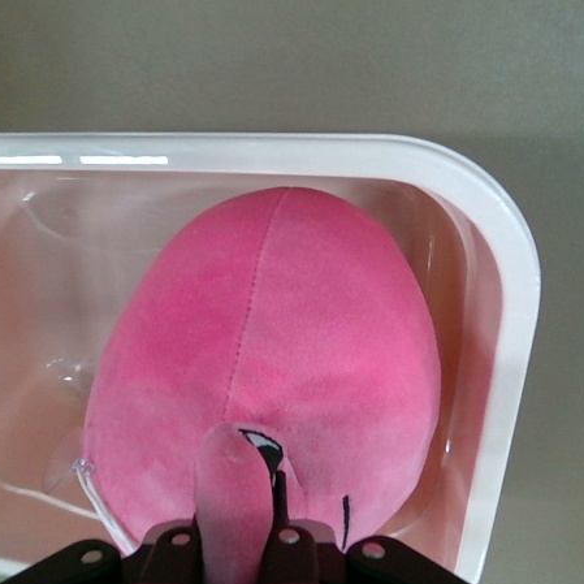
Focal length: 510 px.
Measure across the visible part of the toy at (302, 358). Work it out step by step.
Actual span ~ 14.0 cm
Edge pixels: (121, 524), (407, 263)
Span in pixels = sqrt((407 - 121)**2 + (524 - 263)**2) = 387 px
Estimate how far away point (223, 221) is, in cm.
19.5
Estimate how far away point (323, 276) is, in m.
0.178
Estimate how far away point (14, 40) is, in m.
0.309
